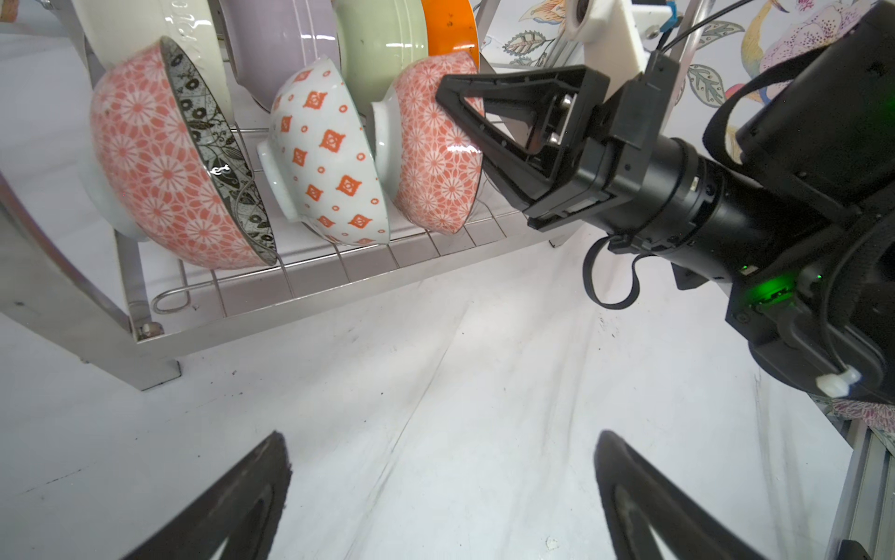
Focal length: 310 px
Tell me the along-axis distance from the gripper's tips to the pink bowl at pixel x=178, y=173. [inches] Looks like 3.0 inches.
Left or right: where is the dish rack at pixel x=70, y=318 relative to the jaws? Left for the dish rack at pixel x=70, y=318.
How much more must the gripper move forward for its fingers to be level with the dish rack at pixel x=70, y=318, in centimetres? The dish rack at pixel x=70, y=318: 3.8 centimetres.
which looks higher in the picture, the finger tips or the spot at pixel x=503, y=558 In the picture, the finger tips appear higher than the spot at pixel x=503, y=558.
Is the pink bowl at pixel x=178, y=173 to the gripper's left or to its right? It's left for the pink bowl at pixel x=178, y=173.
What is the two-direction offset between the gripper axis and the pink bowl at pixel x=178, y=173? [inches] You'd move 4.3 inches to the left and 2.5 inches up.
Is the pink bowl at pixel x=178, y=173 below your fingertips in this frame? No.
